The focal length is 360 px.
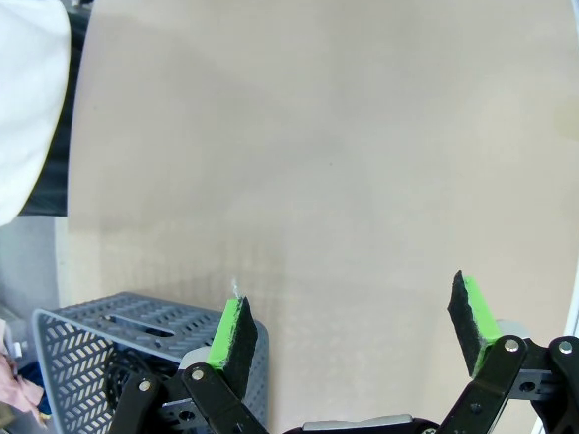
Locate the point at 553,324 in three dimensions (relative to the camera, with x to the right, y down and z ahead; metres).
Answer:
(0.259, 0.107, 0.276)

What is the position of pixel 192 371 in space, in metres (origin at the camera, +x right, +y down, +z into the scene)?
(-0.027, 0.043, 0.091)

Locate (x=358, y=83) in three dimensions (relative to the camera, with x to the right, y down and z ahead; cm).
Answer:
(6.3, -12.3, 31.4)

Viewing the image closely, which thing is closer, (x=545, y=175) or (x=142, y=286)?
(x=545, y=175)

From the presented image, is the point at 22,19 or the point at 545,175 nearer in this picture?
the point at 545,175

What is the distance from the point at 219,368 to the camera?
9.4 centimetres

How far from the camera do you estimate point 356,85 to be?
12.38 inches

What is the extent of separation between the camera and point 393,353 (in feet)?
1.052

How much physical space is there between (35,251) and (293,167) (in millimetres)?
2008

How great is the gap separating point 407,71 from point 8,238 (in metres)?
2.400

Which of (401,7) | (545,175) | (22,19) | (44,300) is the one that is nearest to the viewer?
(545,175)

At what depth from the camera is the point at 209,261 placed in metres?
0.366

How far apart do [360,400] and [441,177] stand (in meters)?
0.235

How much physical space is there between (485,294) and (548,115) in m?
0.181

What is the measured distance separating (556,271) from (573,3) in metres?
0.284

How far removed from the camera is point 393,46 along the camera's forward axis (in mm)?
302

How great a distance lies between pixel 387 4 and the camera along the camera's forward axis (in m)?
0.299

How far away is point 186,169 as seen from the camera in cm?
36.6

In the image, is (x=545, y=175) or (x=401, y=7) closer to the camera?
(x=545, y=175)

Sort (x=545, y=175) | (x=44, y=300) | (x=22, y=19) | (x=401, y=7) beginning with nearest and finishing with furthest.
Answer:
(x=545, y=175)
(x=401, y=7)
(x=22, y=19)
(x=44, y=300)

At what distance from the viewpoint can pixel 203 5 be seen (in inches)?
13.79

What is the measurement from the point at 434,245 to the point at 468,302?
207mm

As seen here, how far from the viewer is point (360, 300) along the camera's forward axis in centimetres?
32.7
